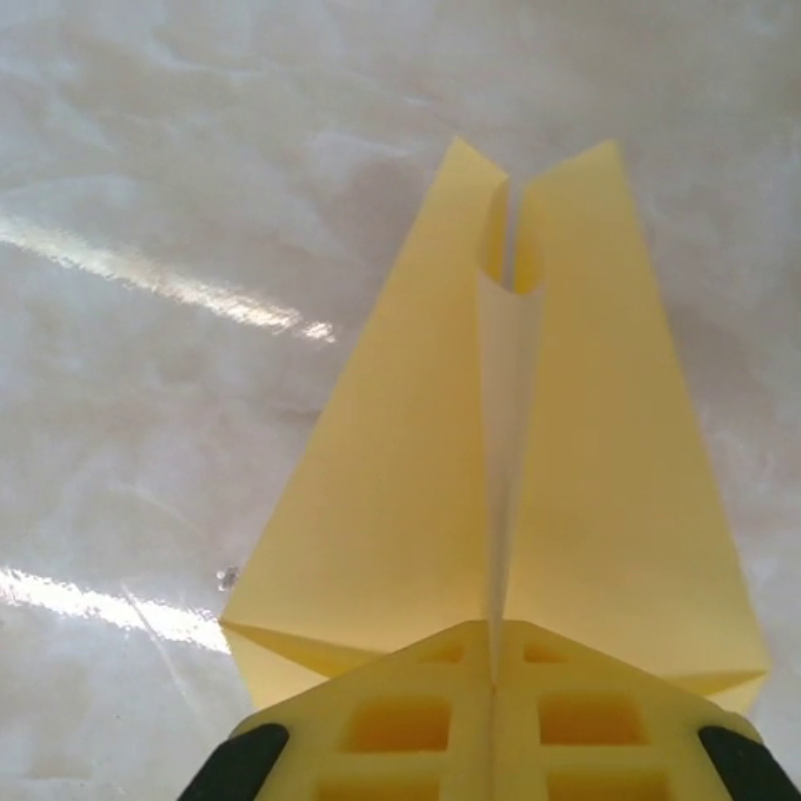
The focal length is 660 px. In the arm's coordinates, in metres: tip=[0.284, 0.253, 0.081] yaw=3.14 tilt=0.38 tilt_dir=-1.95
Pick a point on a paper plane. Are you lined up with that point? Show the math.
Paper plane: at (384, 484)
Where the gripper would land: (451, 517)
Offset right in the picture ≈ -0.017 m
Offset up in the picture ≈ 0.010 m
Picture right, in the arm's axes = (cos(yaw), sin(yaw)) = (cos(3.14), sin(3.14)) = (-1.000, 0.002)
Picture up, in the arm's axes = (-sin(yaw), cos(yaw)) = (-0.002, -1.000)
Move = offset right × picture right + offset up × picture up = -0.017 × (-1.000, 0.002) + 0.010 × (-0.002, -1.000) = (0.017, -0.010) m
Target = tip + move = (0.284, 0.253) + (0.017, -0.010) = (0.301, 0.243) m
Distance to move = √(0.017² + (-0.010)²) = 0.01972 m
Lined up (within 0.02 m)? 0.01972 < 0.02, so yes
